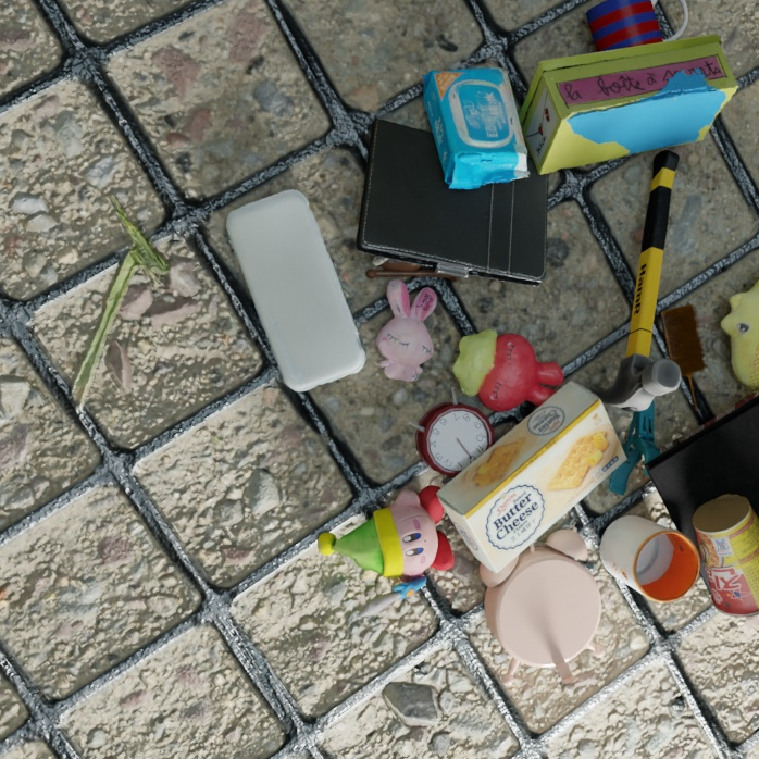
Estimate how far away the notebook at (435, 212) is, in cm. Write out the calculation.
Opposite edges: (363, 185), (546, 228)
True span ≈ 20.7 cm
Span in pixels = √((546 - 363)² + (228 - 185)²) = 188 px
Focal length ≈ 1000 px
Distance from the camera = focal length × true span / span in pixels = 1000 × 20.7 / 188 = 110.1 cm
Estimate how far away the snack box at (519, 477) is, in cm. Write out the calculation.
Opposite edges: (459, 535), (607, 411)
True span ≈ 21.6 cm
Span in pixels = √((607 - 459)² + (535 - 411)²) = 193 px
Distance from the camera = focal length × true span / span in pixels = 1000 × 21.6 / 193 = 111.9 cm
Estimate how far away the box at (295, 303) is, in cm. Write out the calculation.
Opposite edges: (260, 199), (330, 382)
True span ≈ 20.9 cm
Span in pixels = √((330 - 260)² + (382 - 199)²) = 196 px
Distance from the camera = focal length × true span / span in pixels = 1000 × 20.9 / 196 = 106.6 cm
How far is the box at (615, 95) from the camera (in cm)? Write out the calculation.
Opposite edges: (521, 126), (735, 79)
True span ≈ 24.6 cm
Span in pixels = √((735 - 521)² + (126 - 79)²) = 219 px
Distance from the camera = focal length × true span / span in pixels = 1000 × 24.6 / 219 = 112.3 cm
